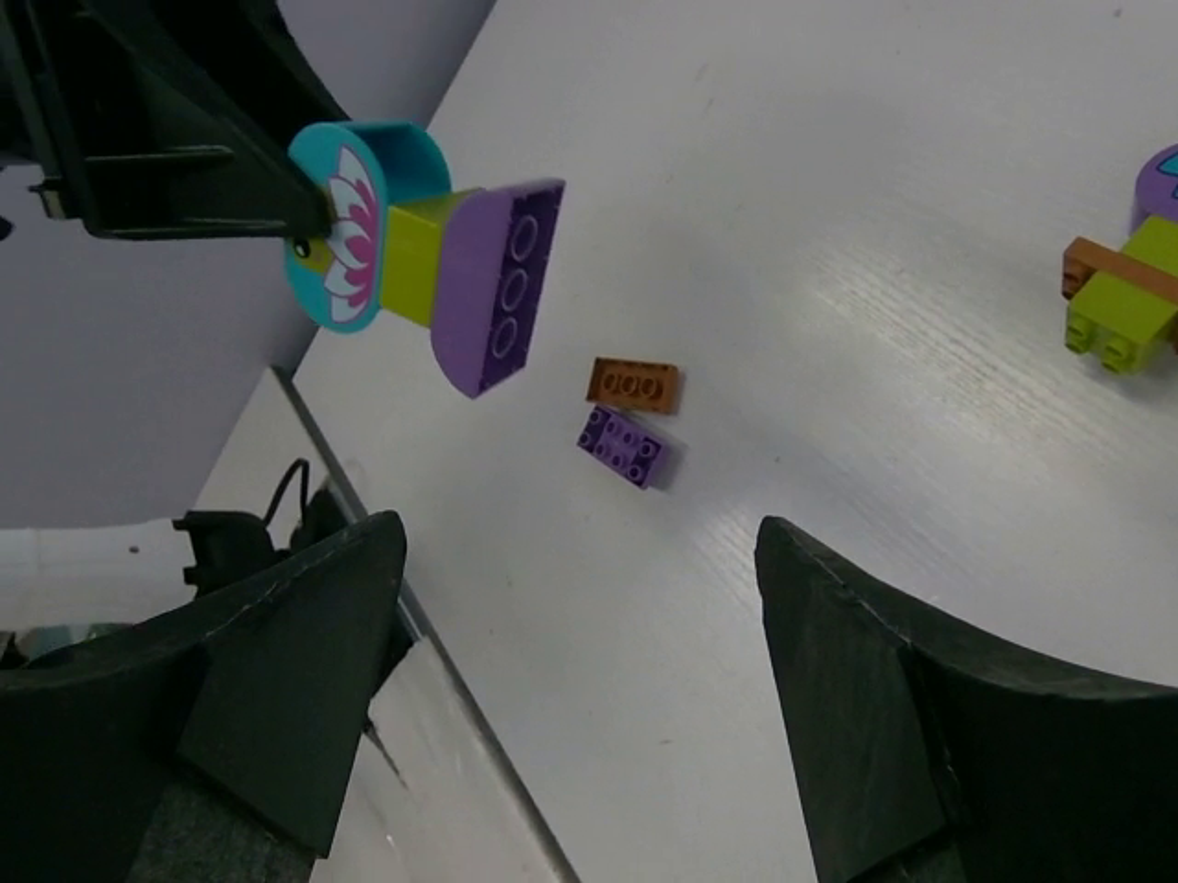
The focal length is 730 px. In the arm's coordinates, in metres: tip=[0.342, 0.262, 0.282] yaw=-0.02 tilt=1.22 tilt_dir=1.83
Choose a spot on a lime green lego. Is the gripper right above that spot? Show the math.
Lime green lego: at (418, 221)
Spot straight below the gripper: (925, 583)
Gap right in the picture ≈ -0.054 m
Gap up in the picture ≈ 0.088 m
Picture right, in the arm's axes = (cos(yaw), sin(yaw)) = (cos(-0.02), sin(-0.02)) = (1.000, -0.020)
Picture up, in the arm's axes = (-sin(yaw), cos(yaw)) = (0.020, 1.000)
Move = gap right × picture right + gap up × picture up = -0.054 × (1.000, -0.020) + 0.088 × (0.020, 1.000) = (-0.052, 0.089) m
Goal = tip + move = (0.342, 0.262) + (-0.052, 0.089) = (0.290, 0.351) m
Length of the move = √((-0.052)² + 0.089²) = 0.103 m
Lined up (within 0.02 m)? 0.103 ≥ 0.02, so no
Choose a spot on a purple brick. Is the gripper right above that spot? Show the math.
Purple brick: at (615, 440)
Spot straight below the gripper: (925, 583)
Gap right in the picture ≈ -0.173 m
Gap up in the picture ≈ 0.094 m
Picture right, in the arm's axes = (cos(yaw), sin(yaw)) = (cos(-0.02), sin(-0.02)) = (1.000, -0.020)
Picture up, in the arm's axes = (-sin(yaw), cos(yaw)) = (0.020, 1.000)
Move = gap right × picture right + gap up × picture up = -0.173 × (1.000, -0.020) + 0.094 × (0.020, 1.000) = (-0.171, 0.097) m
Goal = tip + move = (0.342, 0.262) + (-0.171, 0.097) = (0.171, 0.359) m
Length of the move = √((-0.171)² + 0.097²) = 0.197 m
Lined up (within 0.02 m)? 0.197 ≥ 0.02, so no
